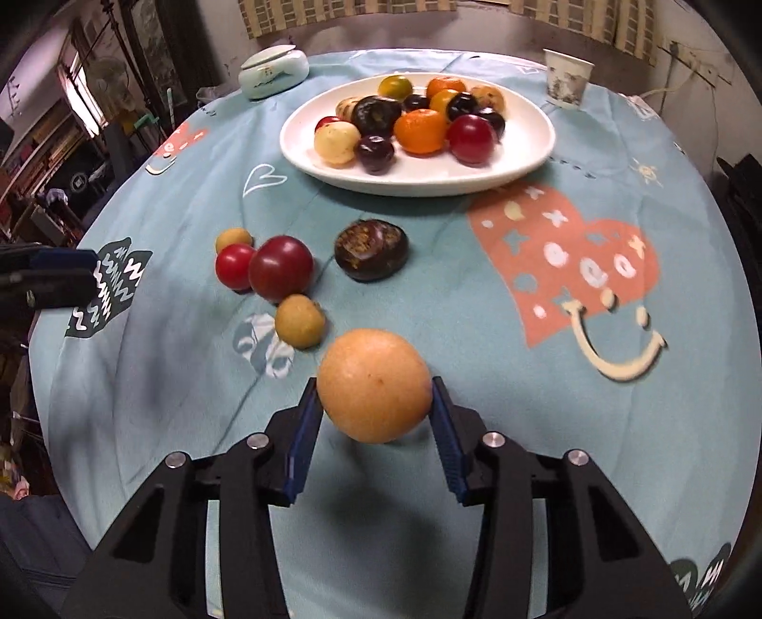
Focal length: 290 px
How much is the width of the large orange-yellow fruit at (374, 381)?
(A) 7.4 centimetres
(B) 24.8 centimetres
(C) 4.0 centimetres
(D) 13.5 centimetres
C
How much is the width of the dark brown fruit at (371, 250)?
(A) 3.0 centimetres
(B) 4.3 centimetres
B
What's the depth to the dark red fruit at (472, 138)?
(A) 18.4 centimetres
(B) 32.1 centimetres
A
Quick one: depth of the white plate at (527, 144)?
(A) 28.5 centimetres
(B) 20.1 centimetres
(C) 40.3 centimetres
B
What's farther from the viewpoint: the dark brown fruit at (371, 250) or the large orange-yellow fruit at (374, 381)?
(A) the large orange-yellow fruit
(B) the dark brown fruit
B
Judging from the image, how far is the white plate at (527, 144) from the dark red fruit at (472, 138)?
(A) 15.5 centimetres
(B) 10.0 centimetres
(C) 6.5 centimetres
C
